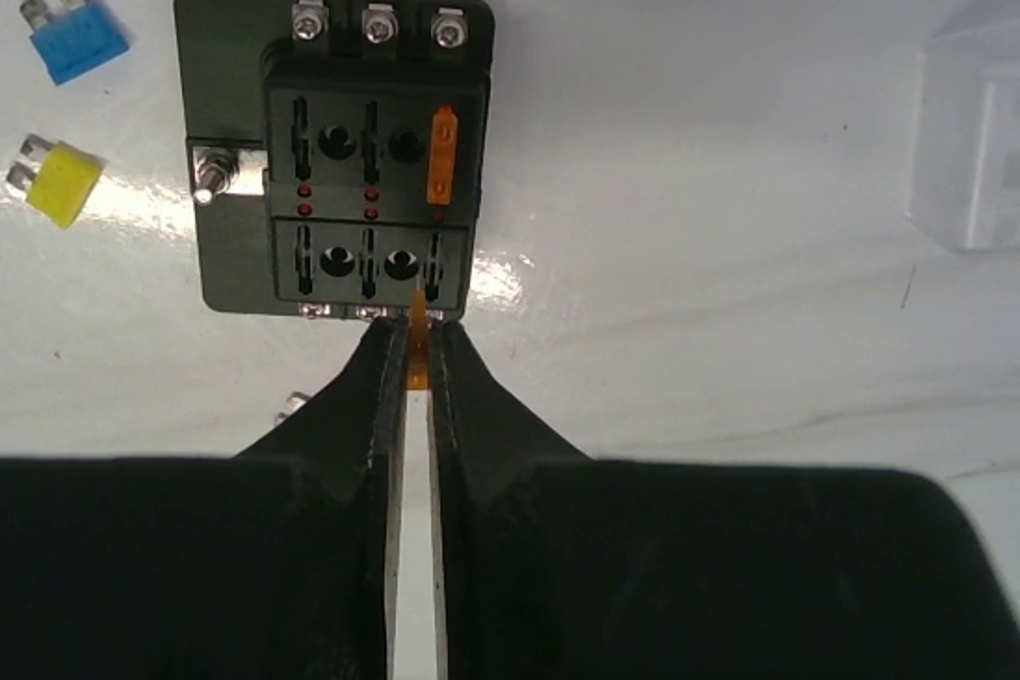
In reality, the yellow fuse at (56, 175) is 2.0 centimetres wide.
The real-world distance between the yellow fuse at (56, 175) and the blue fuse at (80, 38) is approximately 3.7 centimetres.
